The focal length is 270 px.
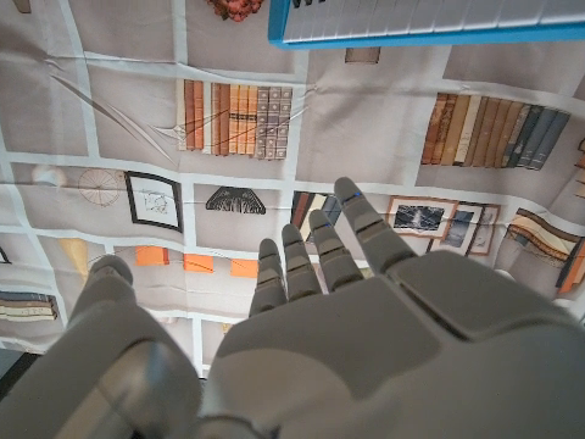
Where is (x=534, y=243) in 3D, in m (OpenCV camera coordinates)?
(0.445, 0.042, 0.564)

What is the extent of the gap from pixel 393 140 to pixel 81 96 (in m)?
0.525

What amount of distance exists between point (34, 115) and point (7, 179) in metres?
0.125

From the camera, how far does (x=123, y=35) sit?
38.4cm

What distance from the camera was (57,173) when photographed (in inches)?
17.31

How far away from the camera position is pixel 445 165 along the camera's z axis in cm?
50.3

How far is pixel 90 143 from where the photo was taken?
0.441 m

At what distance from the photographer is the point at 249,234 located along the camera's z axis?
525mm

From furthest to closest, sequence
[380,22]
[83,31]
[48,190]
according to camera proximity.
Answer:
[48,190] > [83,31] > [380,22]

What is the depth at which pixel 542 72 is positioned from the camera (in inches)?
18.54

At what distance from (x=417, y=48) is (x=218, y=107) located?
0.313 meters

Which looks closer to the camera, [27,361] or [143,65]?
[143,65]

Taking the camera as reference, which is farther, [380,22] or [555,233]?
[555,233]

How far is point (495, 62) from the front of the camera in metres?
0.460

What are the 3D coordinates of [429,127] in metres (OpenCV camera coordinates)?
(0.220, -0.138, 0.479)

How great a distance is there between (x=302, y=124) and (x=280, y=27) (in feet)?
0.602

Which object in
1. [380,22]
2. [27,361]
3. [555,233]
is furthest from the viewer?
[27,361]

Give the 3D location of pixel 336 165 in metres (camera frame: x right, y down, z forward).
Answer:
(0.074, -0.086, 0.486)

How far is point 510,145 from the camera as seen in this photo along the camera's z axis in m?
0.507

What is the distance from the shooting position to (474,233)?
1.797 ft

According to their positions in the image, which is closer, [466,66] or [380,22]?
[380,22]

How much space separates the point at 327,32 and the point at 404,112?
277mm

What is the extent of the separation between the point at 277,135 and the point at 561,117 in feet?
1.468
